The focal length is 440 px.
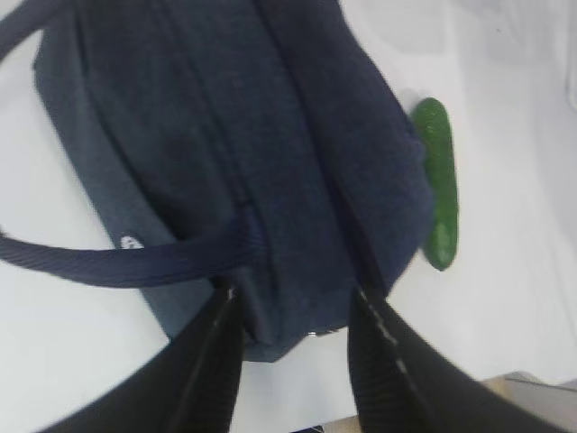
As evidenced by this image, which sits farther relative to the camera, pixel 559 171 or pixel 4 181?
pixel 559 171

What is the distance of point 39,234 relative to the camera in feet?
0.991

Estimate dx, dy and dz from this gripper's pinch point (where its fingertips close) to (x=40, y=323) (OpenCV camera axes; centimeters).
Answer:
(-16.5, 4.8, 17.3)

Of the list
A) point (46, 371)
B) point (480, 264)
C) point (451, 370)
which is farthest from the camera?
point (480, 264)

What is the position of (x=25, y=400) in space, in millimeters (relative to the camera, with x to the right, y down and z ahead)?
(-166, 126, 283)

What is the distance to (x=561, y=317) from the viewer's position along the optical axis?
0.490m

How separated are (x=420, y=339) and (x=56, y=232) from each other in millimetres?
285

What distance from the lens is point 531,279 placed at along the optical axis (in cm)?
48.3

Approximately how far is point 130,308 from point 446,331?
28.9 cm

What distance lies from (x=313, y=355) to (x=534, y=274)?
27.7 centimetres

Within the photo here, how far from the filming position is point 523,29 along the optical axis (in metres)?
0.557

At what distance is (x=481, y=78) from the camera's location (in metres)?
0.510

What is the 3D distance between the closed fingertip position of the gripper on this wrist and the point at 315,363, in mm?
267

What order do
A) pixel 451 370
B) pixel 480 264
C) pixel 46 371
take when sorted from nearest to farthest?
pixel 451 370, pixel 46 371, pixel 480 264

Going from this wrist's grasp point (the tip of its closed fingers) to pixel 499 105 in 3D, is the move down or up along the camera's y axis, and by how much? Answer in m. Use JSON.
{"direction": "up", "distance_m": 0.143}

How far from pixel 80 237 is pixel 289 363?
0.186 metres

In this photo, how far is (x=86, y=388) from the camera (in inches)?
11.72

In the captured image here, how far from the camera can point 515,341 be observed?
0.458 m

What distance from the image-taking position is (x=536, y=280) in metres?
0.486

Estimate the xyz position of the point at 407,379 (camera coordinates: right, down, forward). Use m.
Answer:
(0.020, 0.030, 0.076)

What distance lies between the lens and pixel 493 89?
514 mm

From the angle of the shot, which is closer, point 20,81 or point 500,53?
point 20,81

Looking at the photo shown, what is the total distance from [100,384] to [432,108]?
1.181ft

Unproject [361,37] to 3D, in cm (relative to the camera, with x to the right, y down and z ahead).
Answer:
(7.4, -16.6, 45.0)

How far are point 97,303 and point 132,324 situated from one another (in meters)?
0.028

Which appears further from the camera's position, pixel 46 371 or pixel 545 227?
pixel 545 227

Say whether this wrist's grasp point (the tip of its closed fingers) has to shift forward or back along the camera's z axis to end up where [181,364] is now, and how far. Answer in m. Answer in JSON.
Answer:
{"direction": "back", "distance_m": 0.040}
